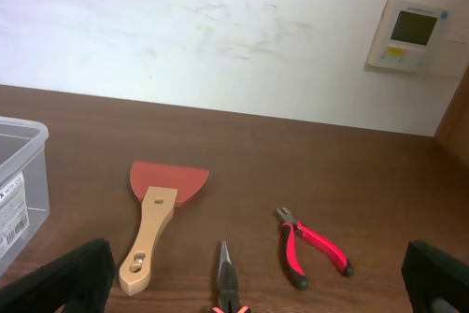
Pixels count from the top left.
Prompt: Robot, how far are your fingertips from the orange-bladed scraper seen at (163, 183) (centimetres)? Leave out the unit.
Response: 30.1

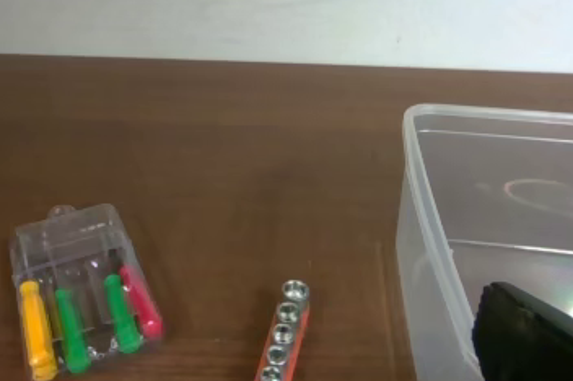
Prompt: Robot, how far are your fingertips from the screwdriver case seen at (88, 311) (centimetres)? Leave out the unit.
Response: 23.3

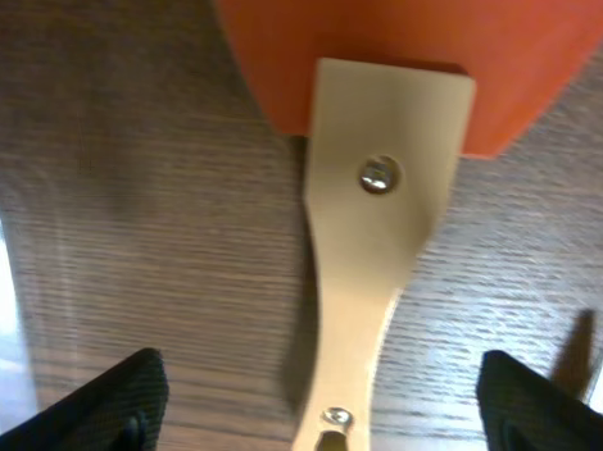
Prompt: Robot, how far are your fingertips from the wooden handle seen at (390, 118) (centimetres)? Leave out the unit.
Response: 6.0

